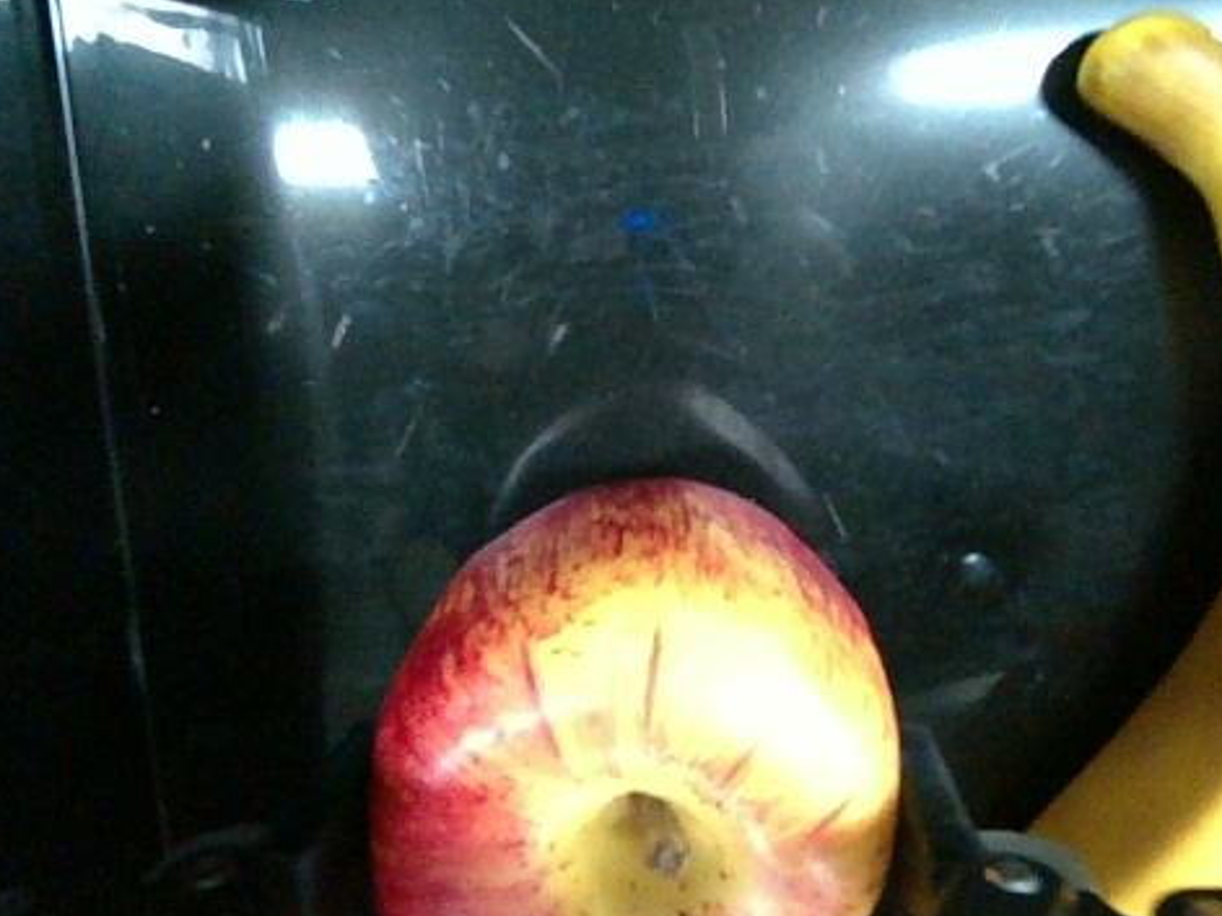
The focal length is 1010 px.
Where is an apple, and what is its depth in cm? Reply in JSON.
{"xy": [639, 766], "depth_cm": 11.7}
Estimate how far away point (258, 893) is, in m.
0.107
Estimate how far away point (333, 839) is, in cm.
12.4
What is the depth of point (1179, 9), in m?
0.157
